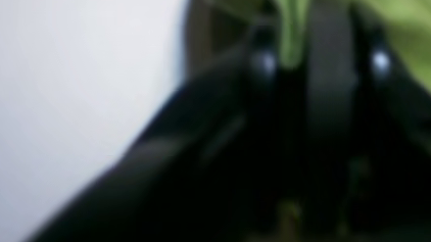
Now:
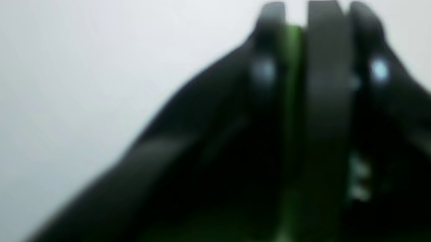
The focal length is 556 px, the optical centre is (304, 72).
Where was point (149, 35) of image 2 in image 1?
[103, 2]
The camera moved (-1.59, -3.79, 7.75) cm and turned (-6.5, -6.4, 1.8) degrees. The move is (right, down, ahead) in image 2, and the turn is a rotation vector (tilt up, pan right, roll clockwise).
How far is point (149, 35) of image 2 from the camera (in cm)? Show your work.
In image 1: (103, 2)
Lens distortion: small
With the camera's turn undone = (103, 2) rotated by (6.5, 6.4, -1.8) degrees = (165, -54)
Disparity in y = -54 - 35 = -89 px
Pixels from centre = -54 - 72 = -126 px
Depth = (focal length · move down - pixels from centre · move ahead) / disparity = (556 · (-3.79) - (-126) · 7.75) / (-89) = (-2107.24 - (-976.5)) / (-89) = -1130.74 / (-89) = 12.7 cm
